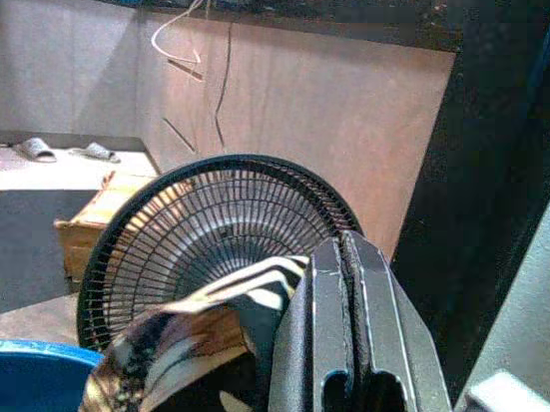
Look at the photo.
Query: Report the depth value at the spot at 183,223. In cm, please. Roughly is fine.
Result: 44 centimeters
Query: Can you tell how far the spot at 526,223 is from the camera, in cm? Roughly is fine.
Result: 38 centimeters
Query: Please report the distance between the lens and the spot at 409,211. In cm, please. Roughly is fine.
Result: 48 centimeters
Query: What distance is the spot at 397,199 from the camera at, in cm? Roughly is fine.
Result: 57 centimeters
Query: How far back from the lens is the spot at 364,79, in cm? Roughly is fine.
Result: 62 centimeters
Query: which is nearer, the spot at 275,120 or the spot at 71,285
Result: The spot at 275,120
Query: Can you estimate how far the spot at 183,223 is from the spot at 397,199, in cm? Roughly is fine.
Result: 30 centimeters
